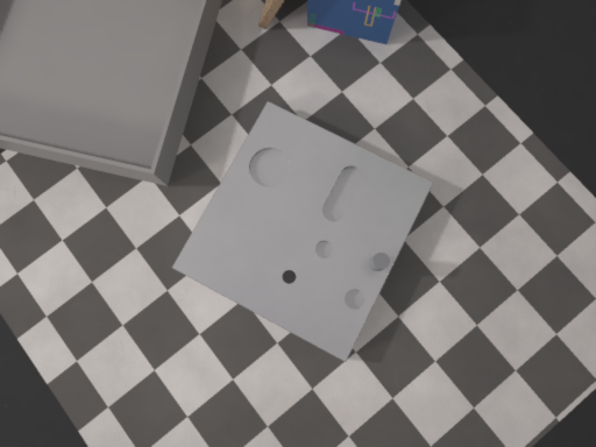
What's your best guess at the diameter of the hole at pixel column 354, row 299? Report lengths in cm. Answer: about 1.4 cm
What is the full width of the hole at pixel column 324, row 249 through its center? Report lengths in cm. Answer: about 1.3 cm
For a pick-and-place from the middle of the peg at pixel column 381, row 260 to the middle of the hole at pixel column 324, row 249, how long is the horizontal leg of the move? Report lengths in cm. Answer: about 3.8 cm
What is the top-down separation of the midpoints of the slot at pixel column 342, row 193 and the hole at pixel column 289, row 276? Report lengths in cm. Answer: about 7.3 cm
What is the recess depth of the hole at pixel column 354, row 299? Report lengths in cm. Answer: about 0.6 cm
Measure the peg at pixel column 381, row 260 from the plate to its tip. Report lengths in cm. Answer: about 2.1 cm
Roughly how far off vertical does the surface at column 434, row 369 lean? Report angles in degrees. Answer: about 90 deg
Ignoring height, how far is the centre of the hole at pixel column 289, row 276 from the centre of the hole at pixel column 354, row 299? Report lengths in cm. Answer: about 4.9 cm
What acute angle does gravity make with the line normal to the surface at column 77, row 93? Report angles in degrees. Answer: about 0 deg
